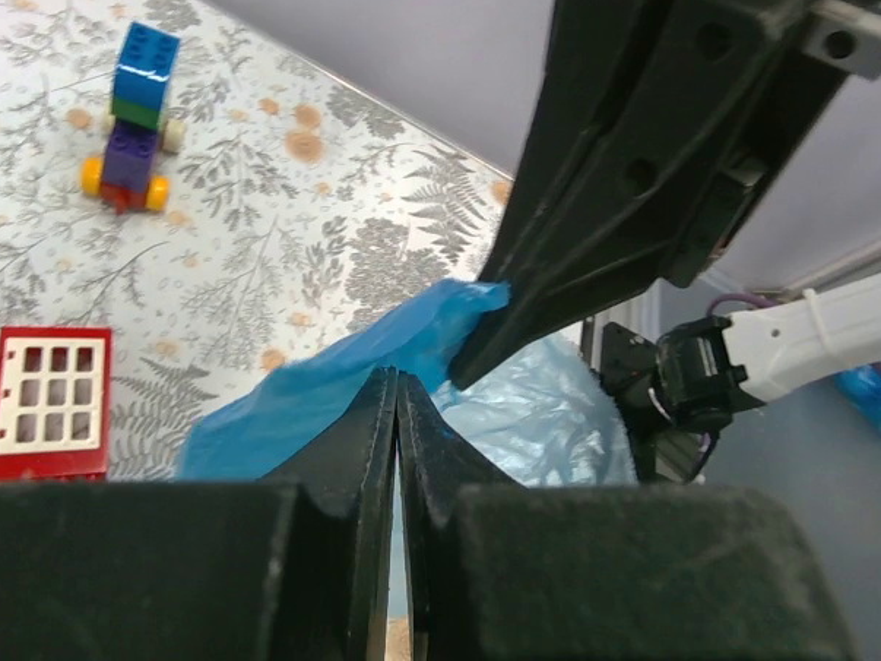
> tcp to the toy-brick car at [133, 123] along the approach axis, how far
11.1 in
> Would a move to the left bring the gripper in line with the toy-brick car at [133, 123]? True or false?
True
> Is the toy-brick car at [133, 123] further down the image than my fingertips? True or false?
False
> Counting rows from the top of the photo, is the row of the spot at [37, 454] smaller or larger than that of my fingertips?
Larger
